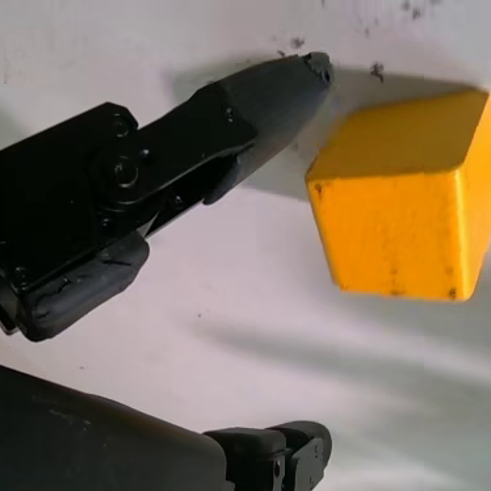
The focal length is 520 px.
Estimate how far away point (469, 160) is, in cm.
14.3
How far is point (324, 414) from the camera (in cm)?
31.9
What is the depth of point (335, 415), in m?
0.313
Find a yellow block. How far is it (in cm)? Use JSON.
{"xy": [401, 184], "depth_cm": 14.6}
